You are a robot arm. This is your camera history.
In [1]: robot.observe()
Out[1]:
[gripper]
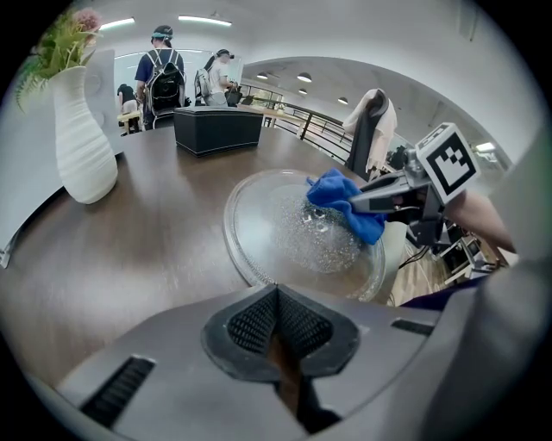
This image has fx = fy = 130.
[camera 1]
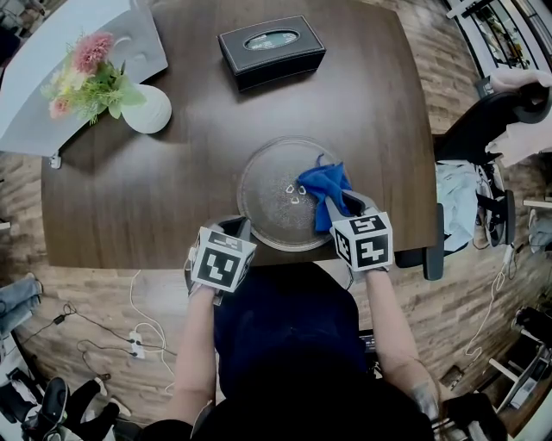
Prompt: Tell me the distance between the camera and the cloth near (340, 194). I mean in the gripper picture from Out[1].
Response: Roughly 19.4 cm.

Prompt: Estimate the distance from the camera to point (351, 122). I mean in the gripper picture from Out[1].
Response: Somewhere near 55.6 cm.

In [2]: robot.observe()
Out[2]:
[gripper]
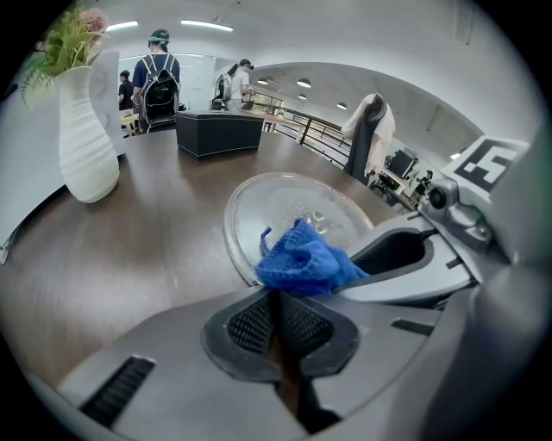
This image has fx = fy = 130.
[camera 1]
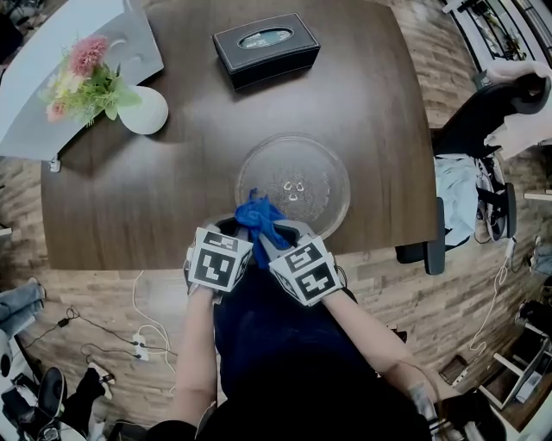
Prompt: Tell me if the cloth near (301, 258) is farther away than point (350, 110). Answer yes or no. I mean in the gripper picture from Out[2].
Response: No.

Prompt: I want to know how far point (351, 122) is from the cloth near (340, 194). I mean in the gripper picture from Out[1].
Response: 69.6 cm or so.

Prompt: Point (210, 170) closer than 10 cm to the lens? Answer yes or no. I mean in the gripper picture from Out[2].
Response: No.

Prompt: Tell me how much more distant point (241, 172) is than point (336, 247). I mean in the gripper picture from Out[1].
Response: 7.6 cm more distance.

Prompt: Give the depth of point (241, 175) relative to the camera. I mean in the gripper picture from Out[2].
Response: It's 24.7 cm away.

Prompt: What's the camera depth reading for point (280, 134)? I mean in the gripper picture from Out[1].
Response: About 56.7 cm from the camera.

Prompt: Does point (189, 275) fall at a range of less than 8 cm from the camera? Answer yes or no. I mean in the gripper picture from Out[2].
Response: No.

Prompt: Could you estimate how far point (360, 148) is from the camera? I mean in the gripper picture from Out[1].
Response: Roughly 48.2 cm.

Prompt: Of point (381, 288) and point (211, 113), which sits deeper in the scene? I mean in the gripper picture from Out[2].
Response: I think point (211, 113).

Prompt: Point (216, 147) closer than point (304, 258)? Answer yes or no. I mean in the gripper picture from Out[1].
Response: No.

